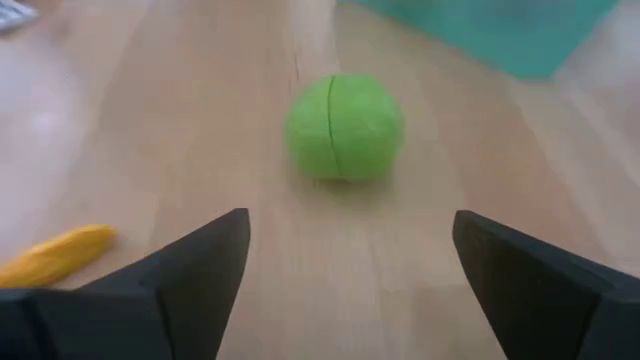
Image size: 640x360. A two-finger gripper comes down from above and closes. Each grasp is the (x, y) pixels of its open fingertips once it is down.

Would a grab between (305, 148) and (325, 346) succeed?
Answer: No

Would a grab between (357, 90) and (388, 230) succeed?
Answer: Yes

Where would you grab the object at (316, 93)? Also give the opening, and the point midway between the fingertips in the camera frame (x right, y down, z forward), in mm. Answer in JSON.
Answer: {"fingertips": [[257, 140], [431, 172]], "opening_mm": 82, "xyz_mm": [10, -10, 150]}

